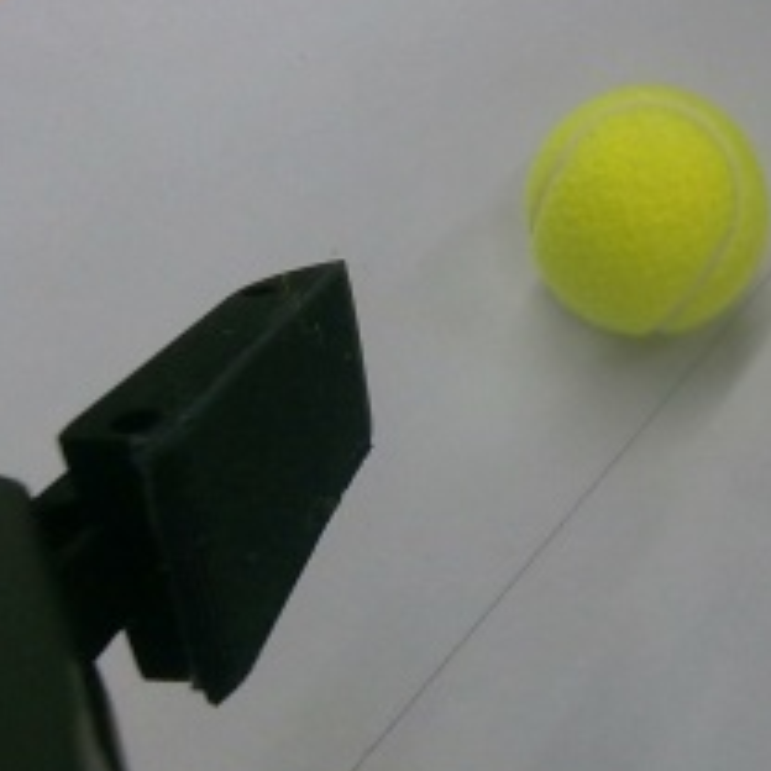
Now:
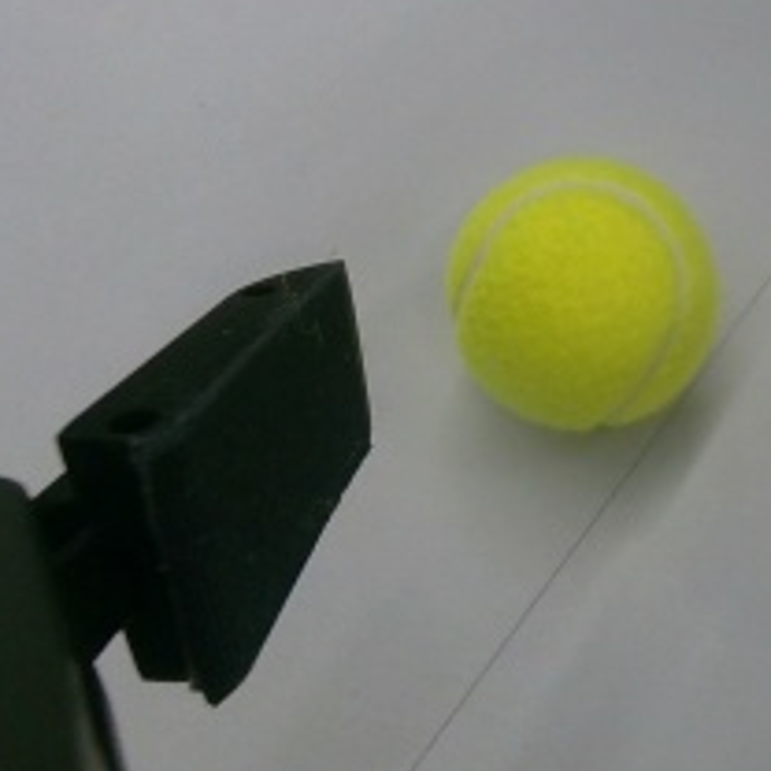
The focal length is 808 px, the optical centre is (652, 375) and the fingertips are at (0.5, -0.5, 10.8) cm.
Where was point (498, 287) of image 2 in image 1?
[577, 187]
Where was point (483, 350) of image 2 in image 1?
[559, 247]
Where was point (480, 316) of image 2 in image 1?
[558, 215]
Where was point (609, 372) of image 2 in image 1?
[672, 266]
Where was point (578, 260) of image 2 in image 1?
[649, 164]
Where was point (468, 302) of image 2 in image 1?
[548, 203]
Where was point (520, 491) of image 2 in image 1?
[579, 393]
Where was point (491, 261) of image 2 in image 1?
[571, 164]
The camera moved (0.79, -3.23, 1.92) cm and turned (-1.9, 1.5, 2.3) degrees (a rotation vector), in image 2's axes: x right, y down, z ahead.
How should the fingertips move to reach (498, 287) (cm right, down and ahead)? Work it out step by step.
Same point in image 1: (577, 187)
Lens distortion: small
Without the rotation = (577, 187) rotated by (1.9, -1.5, -2.3) degrees = (547, 162)
Parallax in y = 162 − 287 = -125 px
Pixels from centre = 162 − 375 = -213 px
Depth = (focal length × move down − pixels from centre × move ahead) ÷ parallax = (808 × (-3.23) − (-213) × 1.92) ÷ (-125) = (-2609.84 − (-408.96)) ÷ (-125) = -2200.88 ÷ (-125) = 17.6 cm
Right of the camera = (x − centre x) × depth ÷ focal length = (498 − 652) × 17.6 ÷ 808 = -3.4 cm
Down from the camera = (y − centre y) × depth ÷ focal length = (287 − 375) × 17.6 ÷ 808 = -1.9 cm
From the fingertips = (right, down, depth) − fingertips = (-3.4, -1.9, 17.6) − (0.5, -0.5, 10.8) = (-3.9, -1.4, 6.8) cm
Is that point where the fingertips would close? no
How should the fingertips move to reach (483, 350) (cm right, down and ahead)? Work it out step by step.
Same point in image 1: (559, 247)
Lens distortion: small
Without the rotation = (559, 247) rotated by (1.9, -1.5, -2.3) degrees = (531, 223)
Parallax in y = 223 − 350 = -127 px
Pixels from centre = 223 − 375 = -152 px
Depth = (focal length × move down − pixels from centre × move ahead) ÷ parallax = (808 × (-3.23) − (-152) × 1.92) ÷ (-127) = (-2609.84 − (-291.84)) ÷ (-127) = -2318 ÷ (-127) = 18.3 cm
Right of the camera = (x − centre x) × depth ÷ focal length = (483 − 652) × 18.3 ÷ 808 = -3.8 cm
Down from the camera = (y − centre y) × depth ÷ focal length = (350 − 375) × 18.3 ÷ 808 = -0.6 cm
From the fingertips = (right, down, depth) − fingertips = (-3.8, -0.6, 18.3) − (0.5, -0.5, 10.8) = (-4.3, -0.1, 7.5) cm
Is that point where the fingertips would close? no
